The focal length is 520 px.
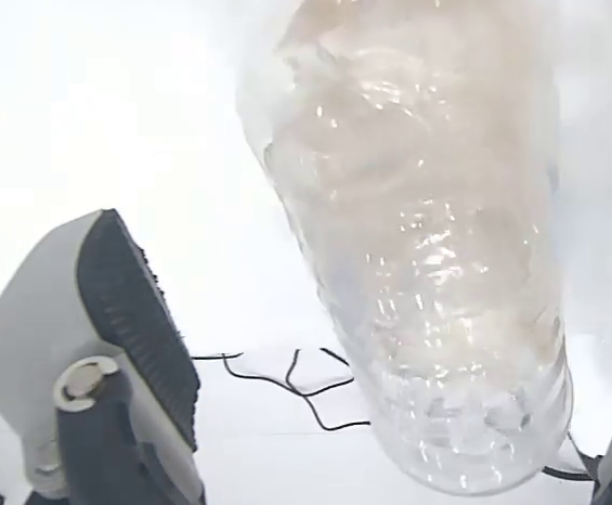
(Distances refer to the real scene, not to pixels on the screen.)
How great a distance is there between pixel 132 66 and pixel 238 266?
80 millimetres

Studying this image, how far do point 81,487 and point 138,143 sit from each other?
4.86 inches

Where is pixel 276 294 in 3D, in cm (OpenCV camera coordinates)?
(-1.1, 1.6, 21.1)

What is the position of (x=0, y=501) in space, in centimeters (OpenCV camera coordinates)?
(-114.6, 93.5, 213.1)

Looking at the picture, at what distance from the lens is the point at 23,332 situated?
103 millimetres

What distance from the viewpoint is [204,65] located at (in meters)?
0.155

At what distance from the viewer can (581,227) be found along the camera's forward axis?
15.7 centimetres

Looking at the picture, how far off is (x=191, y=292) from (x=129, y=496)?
5.77 inches

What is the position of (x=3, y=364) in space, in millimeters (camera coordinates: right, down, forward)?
(-54, 20, 102)

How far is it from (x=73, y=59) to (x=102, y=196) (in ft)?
0.170

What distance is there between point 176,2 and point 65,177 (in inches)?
3.26

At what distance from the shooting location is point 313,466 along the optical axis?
4.818 ft

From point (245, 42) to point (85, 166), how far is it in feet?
0.259

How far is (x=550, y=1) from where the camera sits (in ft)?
0.387

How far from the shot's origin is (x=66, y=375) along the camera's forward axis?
9.5cm

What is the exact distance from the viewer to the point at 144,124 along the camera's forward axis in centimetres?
17.3

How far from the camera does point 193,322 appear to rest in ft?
0.768

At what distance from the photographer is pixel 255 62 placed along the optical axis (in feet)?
0.491
